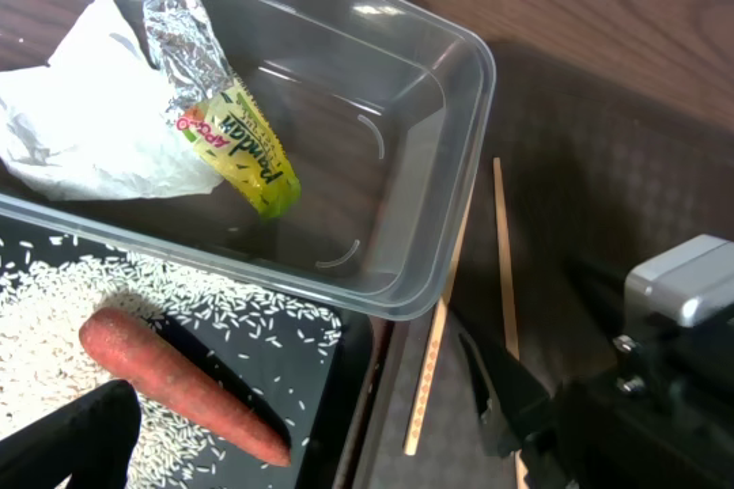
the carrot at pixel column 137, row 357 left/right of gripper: left
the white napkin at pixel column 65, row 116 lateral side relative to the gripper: left
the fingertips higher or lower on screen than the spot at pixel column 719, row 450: higher
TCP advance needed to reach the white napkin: 167 mm
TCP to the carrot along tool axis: 103 mm
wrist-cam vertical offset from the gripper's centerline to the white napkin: up by 32 mm
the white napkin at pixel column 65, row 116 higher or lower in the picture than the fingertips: higher
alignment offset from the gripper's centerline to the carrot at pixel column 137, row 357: left by 106 mm, down by 76 mm
